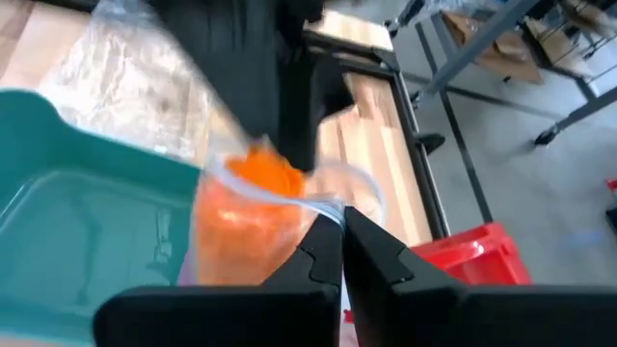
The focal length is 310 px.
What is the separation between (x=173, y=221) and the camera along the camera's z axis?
1.251 feet

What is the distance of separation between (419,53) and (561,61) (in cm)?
86.6

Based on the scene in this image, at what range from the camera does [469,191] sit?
167.1cm

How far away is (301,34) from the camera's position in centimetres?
16.9

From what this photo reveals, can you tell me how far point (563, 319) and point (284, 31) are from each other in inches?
6.48

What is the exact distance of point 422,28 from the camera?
240.0 cm

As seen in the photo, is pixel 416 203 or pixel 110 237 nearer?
pixel 110 237

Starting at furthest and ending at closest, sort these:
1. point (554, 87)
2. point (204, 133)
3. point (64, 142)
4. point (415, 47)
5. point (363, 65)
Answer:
point (554, 87), point (415, 47), point (363, 65), point (204, 133), point (64, 142)

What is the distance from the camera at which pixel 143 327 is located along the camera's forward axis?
34 mm

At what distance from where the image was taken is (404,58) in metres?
2.123

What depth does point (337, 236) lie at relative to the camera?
0.080 metres

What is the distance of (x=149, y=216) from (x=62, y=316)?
0.125 meters

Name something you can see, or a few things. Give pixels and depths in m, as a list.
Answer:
- teal bin [67, 208]: 0.345 m

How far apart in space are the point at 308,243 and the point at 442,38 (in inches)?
73.39

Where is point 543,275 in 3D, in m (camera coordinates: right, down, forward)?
(1.224, 0.529, 1.591)

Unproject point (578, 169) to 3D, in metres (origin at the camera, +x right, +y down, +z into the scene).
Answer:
(1.929, -0.025, 2.180)

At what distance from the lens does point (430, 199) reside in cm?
54.6

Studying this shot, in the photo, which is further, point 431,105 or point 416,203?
point 431,105
